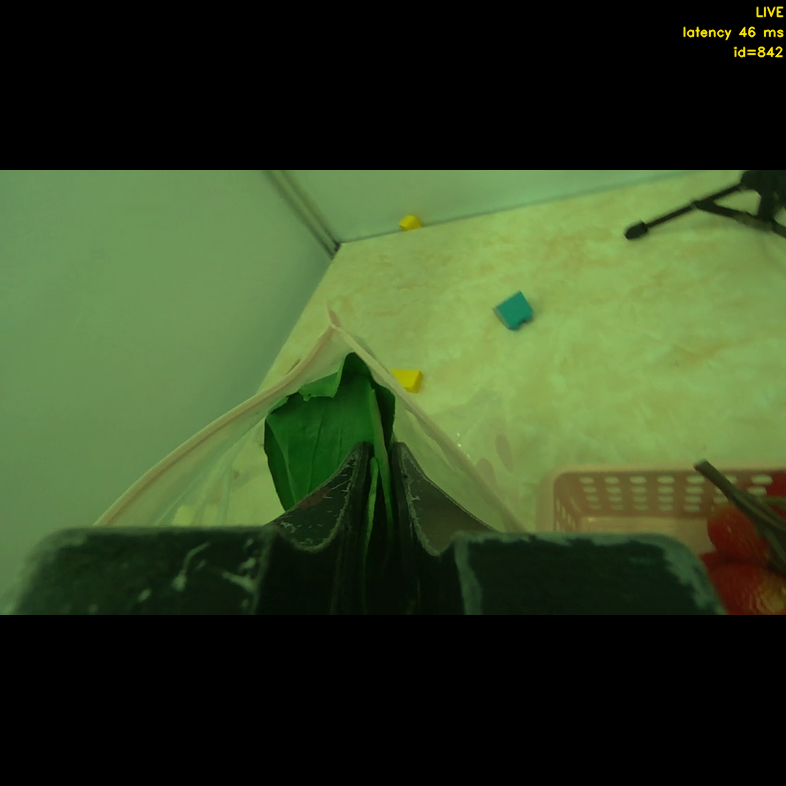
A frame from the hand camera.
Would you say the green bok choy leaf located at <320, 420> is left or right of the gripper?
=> Left.
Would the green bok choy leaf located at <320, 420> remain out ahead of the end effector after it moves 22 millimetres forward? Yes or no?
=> No.
